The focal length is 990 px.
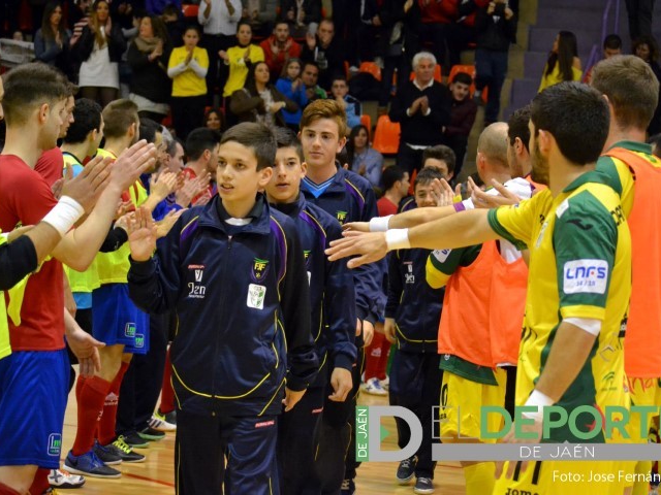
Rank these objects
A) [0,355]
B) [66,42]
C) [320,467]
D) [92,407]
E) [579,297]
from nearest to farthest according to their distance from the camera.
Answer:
[579,297]
[0,355]
[320,467]
[92,407]
[66,42]

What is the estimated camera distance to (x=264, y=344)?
14.8ft

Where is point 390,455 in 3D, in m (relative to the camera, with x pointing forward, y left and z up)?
(5.04, -0.31, -1.06)

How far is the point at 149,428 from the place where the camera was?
825 cm

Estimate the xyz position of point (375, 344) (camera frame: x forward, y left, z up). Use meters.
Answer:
(10.76, -0.49, -1.07)

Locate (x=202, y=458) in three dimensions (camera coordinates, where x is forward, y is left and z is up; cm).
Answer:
(448, 58, -96)

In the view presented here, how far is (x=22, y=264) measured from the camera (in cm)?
397

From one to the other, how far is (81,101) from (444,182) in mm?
2803

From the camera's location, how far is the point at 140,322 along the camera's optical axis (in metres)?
7.25

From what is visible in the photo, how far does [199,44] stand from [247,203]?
1122 centimetres

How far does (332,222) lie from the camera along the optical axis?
5422mm

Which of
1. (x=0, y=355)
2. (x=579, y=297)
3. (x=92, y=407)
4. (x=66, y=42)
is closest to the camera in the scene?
(x=579, y=297)

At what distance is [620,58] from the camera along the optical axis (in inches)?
177

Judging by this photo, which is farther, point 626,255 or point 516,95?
point 516,95

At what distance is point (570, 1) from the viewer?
674 inches

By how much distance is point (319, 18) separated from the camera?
16046 mm

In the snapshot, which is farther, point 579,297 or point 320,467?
point 320,467

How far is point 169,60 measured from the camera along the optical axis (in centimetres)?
1479

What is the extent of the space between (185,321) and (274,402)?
0.56m

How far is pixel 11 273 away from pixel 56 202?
2.63 ft

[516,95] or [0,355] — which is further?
[516,95]

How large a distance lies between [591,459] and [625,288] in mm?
628

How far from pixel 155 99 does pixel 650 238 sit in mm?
11915
